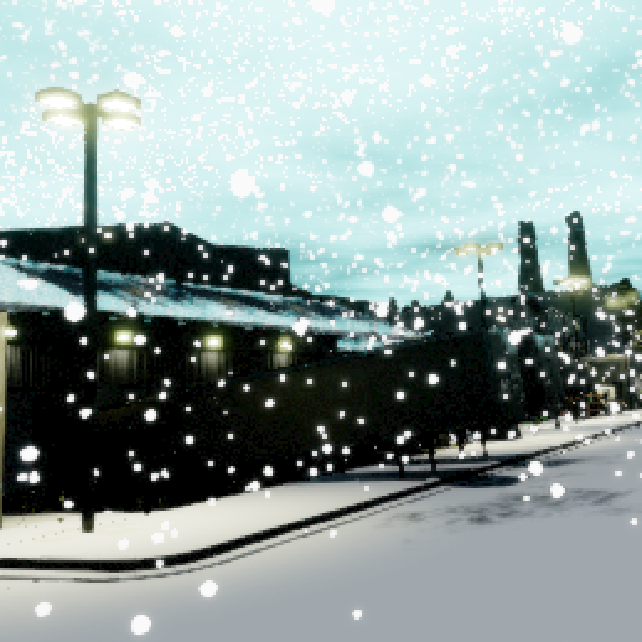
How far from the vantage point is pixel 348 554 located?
14.6 m

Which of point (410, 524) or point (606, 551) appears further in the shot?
point (410, 524)

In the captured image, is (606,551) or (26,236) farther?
(26,236)

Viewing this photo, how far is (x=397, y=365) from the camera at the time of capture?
24371 millimetres

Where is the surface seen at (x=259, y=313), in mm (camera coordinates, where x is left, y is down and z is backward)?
(2104, -295, -32485)

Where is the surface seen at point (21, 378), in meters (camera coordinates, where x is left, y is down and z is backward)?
(9.53, 1.84, -29.18)

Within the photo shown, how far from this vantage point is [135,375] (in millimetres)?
33170

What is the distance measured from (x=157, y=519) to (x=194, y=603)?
843 centimetres

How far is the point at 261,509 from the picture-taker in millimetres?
20242

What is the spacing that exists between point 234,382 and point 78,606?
15147 mm

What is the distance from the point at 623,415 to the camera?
5837 cm

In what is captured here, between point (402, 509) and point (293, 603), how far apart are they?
871cm

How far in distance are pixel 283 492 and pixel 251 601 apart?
12.1 m

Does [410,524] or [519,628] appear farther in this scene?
[410,524]

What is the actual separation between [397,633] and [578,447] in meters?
26.9

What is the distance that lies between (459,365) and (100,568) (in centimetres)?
1161

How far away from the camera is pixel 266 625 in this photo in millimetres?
10392

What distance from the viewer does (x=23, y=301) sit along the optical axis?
2251 centimetres

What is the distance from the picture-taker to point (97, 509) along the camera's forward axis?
103 feet

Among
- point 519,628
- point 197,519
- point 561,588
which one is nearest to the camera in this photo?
point 519,628

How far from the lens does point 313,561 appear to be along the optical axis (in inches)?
562

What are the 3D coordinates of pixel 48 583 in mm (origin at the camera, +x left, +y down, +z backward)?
(4361, 4412, -14940)

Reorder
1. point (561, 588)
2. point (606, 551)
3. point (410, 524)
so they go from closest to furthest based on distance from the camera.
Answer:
point (561, 588), point (606, 551), point (410, 524)
